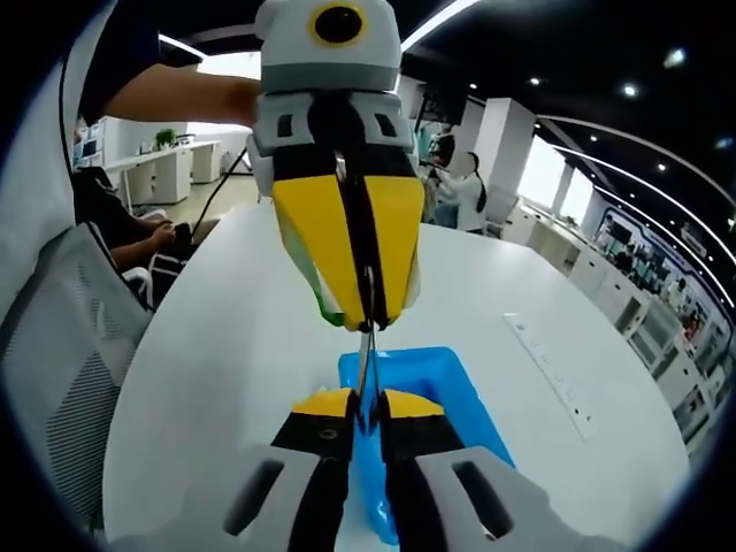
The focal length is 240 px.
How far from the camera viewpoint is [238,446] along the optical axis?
0.151m

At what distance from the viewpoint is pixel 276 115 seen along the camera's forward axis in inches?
3.54

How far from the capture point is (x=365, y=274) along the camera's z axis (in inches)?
3.31

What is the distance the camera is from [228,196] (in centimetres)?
274.5

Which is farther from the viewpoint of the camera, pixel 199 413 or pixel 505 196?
pixel 505 196

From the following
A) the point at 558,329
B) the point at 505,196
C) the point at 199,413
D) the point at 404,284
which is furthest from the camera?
the point at 505,196

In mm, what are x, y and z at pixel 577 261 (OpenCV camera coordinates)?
(2164, -206, 1834)

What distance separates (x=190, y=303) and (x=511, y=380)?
0.463 meters

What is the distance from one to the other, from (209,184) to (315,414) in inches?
170.83

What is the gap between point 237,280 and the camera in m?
0.337

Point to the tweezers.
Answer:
(366, 362)

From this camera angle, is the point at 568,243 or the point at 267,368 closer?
the point at 267,368

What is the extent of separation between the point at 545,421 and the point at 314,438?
13.03 inches

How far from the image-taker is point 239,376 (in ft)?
0.695

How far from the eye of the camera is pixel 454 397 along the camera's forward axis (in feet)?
0.722

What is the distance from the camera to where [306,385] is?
227mm

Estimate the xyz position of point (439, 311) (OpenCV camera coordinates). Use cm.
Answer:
(11.6, 4.9, 39.0)

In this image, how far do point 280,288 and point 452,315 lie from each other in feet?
0.915
